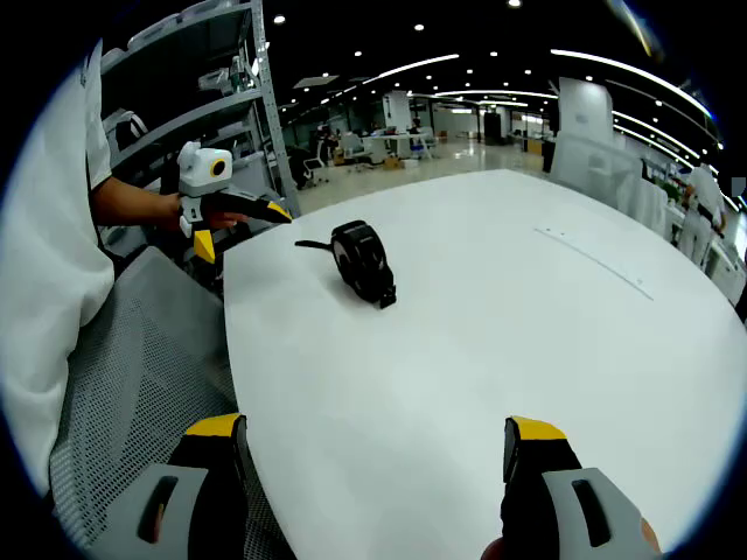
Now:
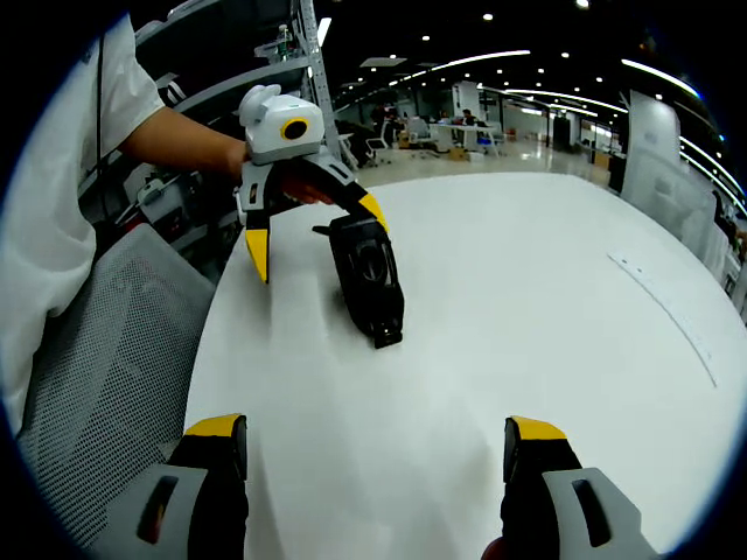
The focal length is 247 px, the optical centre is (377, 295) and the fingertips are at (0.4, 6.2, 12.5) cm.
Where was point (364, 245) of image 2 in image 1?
[364, 240]
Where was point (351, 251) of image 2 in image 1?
[359, 245]
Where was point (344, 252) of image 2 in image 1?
[352, 246]
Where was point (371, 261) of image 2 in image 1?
[373, 250]
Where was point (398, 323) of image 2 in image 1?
[392, 290]
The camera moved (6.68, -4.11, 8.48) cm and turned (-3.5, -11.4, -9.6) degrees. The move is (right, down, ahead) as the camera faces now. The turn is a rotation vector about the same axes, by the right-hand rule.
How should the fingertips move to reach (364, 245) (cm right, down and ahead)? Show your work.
In image 1: (364, 240)
Lens distortion: small
Without the rotation = (364, 240) rotated by (3.5, 11.4, 9.6) degrees = (424, 226)
Disparity in x = 424 - 364 = 60 px
Pixels from centre = 424 - 377 = 47 px
Depth = (focal length * move right - pixels from centre * move ahead) / disparity = (247 * 6.68 - 47 * 8.48) / 60 = (1649.96 - 398.56) / 60 = 1251.4 / 60 = 20.9 cm
Right of the camera = (x - centre x) * depth / focal length = (364 - 377) * 20.9 / 247 = -1.1 cm
Down from the camera = (y - centre y) * depth / focal length = (245 - 295) * 20.9 / 247 = -4.2 cm
Offset = (right, down, depth) - fingertips = (-1.1, -4.2, 20.9) - (0.4, 6.2, 12.5) = (-1.5, -10.4, 8.4) cm
Between the fingers? no
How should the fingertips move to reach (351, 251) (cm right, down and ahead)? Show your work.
In image 1: (359, 245)
Lens distortion: small
Without the rotation = (359, 245) rotated by (3.5, 11.4, 9.6) degrees = (418, 230)
Disparity in x = 418 - 351 = 67 px
Pixels from centre = 418 - 377 = 41 px
Depth = (focal length * move right - pixels from centre * move ahead) / disparity = (247 * 6.68 - 41 * 8.48) / 67 = (1649.96 - 347.68) / 67 = 1302.28 / 67 = 19.4 cm
Right of the camera = (x - centre x) * depth / focal length = (351 - 377) * 19.4 / 247 = -2.0 cm
Down from the camera = (y - centre y) * depth / focal length = (251 - 295) * 19.4 / 247 = -3.5 cm
Offset = (right, down, depth) - fingertips = (-2.0, -3.5, 19.4) - (0.4, 6.2, 12.5) = (-2.4, -9.7, 6.9) cm
Between the fingers? no
